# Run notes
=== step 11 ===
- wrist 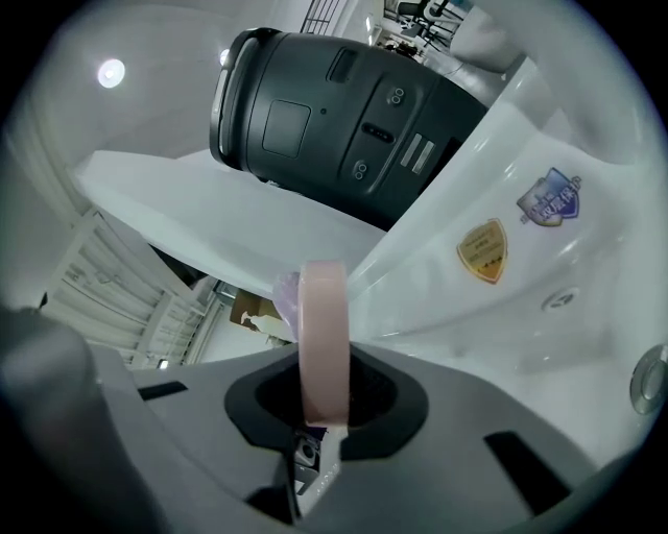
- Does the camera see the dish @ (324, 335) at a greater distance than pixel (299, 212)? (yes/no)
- No
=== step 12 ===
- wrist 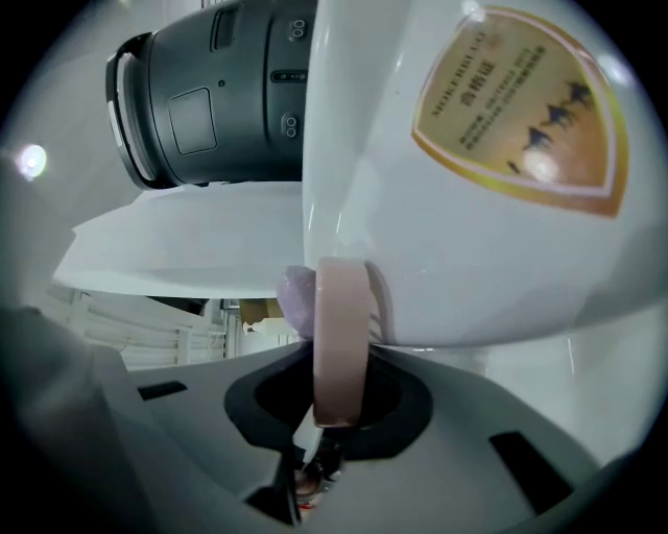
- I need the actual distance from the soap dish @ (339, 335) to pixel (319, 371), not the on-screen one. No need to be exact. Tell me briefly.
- That's roughly 22mm.
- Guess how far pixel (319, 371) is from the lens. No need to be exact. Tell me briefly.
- Pixel (319, 371) sits about 73mm away.
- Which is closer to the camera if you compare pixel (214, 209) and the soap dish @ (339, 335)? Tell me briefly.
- Looks like the soap dish @ (339, 335).
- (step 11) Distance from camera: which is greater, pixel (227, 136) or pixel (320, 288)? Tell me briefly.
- Probably pixel (227, 136).
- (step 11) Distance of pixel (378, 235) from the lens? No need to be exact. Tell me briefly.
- 455mm or so.
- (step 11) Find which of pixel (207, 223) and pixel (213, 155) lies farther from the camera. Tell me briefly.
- I'd go with pixel (213, 155).
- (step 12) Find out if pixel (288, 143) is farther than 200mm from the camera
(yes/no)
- Yes
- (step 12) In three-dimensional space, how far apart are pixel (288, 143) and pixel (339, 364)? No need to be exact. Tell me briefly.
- They're about 446mm apart.
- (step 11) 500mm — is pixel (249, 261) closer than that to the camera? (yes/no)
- Yes
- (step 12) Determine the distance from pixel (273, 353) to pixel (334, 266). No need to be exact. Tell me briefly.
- About 61mm.
